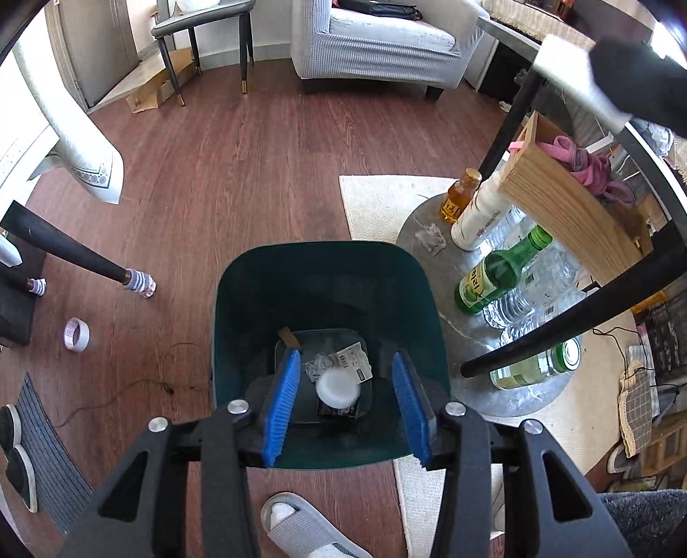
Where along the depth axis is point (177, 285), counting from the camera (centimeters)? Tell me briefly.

Relative to the camera, point (177, 285) sits at a depth of 54.2 centimeters.

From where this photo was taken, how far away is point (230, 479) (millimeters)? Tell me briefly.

The distance from the camera to point (230, 479) is 46 millimeters.

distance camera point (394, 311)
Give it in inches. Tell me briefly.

Point (394, 311) appears at a camera distance of 14.8 inches.

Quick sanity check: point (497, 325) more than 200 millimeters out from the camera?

yes

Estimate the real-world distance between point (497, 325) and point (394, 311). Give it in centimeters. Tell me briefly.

From point (497, 325) to point (394, 311) it is 20.5 centimeters.

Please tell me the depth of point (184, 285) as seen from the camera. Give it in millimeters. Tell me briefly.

The depth of point (184, 285) is 544 millimeters.

